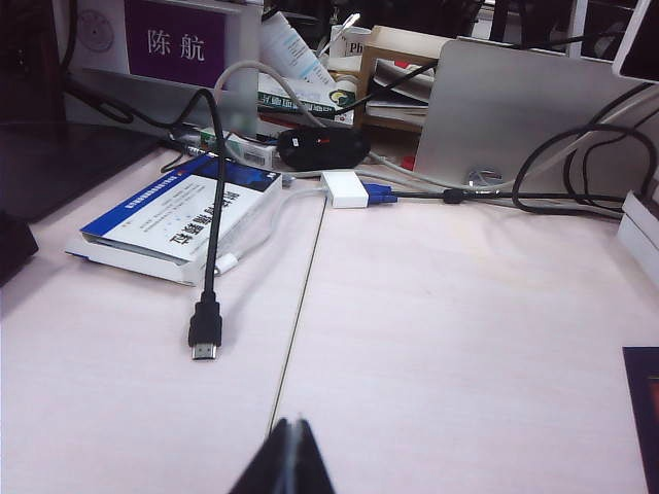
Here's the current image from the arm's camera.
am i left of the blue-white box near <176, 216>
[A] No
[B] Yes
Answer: [A]
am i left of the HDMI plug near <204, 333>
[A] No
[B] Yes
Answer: [A]
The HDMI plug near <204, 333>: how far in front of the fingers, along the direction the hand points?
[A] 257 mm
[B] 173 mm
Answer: [B]
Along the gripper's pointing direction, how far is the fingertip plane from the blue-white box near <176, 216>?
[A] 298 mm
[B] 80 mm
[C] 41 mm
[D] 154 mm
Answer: [A]
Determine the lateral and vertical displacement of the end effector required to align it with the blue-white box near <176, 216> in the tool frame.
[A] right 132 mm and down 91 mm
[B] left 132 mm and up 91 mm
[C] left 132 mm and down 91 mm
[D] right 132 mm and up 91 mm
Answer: [C]
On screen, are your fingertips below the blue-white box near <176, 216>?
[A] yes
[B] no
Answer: [A]
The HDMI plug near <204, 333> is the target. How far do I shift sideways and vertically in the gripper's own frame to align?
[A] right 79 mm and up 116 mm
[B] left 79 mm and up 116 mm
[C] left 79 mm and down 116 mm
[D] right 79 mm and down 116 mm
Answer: [C]
